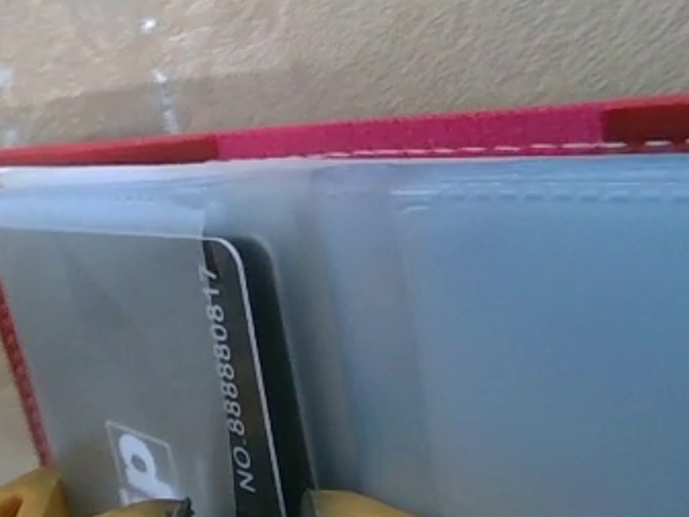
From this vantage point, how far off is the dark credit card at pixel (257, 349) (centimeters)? Approx. 8.9 cm
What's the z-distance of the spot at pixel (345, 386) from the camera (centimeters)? Approx. 9.1 cm
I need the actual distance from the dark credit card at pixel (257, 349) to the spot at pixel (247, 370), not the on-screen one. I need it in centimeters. Approx. 0.3 cm
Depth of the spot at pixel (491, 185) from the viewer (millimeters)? Approx. 75 mm
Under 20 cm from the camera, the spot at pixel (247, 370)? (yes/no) Yes
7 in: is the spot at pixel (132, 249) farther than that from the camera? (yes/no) No
